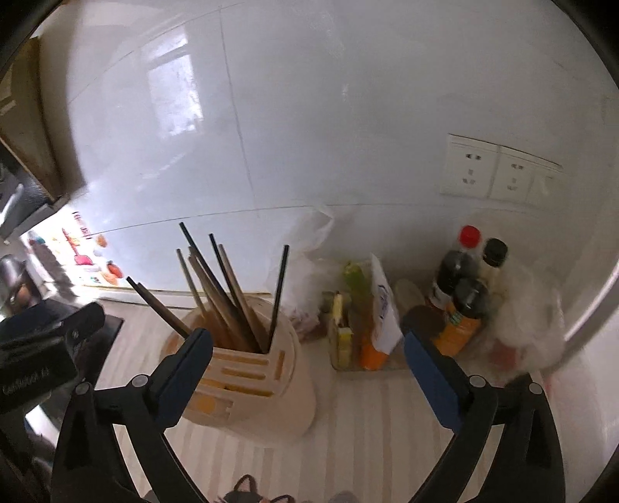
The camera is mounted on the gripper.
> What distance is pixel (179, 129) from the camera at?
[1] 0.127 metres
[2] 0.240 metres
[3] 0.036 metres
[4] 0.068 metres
[2] 0.240 metres
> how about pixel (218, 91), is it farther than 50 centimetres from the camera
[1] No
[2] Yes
[1] No
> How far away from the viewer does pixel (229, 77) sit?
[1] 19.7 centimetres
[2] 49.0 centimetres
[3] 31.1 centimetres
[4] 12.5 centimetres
[1] 19.7 centimetres
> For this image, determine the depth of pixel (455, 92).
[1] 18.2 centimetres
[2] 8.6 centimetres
[1] 18.2 centimetres
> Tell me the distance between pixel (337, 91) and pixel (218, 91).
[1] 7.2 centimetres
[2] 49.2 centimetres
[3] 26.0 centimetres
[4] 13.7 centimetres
[4] 13.7 centimetres
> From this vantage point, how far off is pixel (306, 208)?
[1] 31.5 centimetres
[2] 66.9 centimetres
[1] 31.5 centimetres
